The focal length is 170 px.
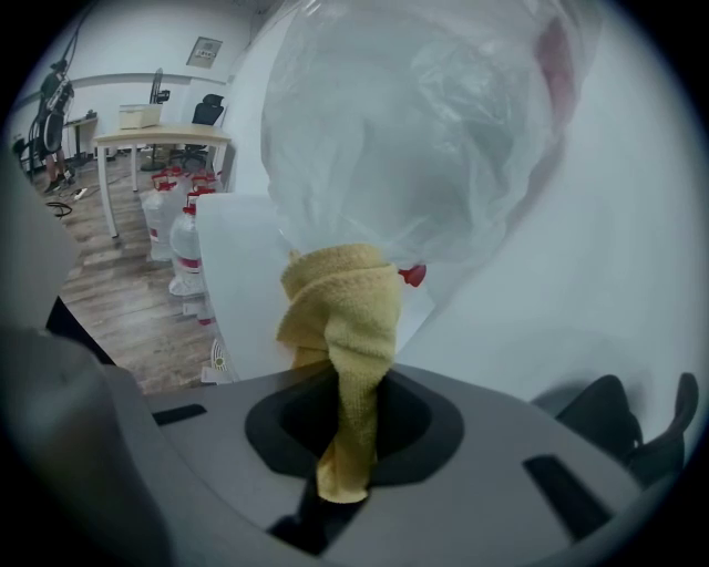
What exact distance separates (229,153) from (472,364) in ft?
5.71

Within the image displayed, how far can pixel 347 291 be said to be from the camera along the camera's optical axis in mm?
86

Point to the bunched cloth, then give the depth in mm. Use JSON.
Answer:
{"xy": [339, 322], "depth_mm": 87}

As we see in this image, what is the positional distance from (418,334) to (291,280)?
288mm

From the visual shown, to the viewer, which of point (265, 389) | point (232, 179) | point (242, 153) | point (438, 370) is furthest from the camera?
point (232, 179)

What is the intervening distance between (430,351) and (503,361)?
135 millimetres

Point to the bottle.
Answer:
[421, 133]

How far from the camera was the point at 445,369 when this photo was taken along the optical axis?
28.5 centimetres

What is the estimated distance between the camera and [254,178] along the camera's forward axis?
69.5 centimetres

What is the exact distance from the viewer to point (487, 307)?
0.23 metres

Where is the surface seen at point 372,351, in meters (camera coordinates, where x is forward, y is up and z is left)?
(0.085, -0.037, -0.008)

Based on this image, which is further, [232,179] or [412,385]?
[232,179]

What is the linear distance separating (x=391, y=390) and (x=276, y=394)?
56 millimetres

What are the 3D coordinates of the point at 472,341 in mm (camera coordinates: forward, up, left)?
(248, -104, -198)

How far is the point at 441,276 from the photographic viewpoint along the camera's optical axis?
0.866 feet

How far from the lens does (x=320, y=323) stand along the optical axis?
92 millimetres

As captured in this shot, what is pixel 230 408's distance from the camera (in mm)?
47

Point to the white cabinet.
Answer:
[239,289]

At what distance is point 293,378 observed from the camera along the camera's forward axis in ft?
0.25

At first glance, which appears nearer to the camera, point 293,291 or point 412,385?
point 412,385
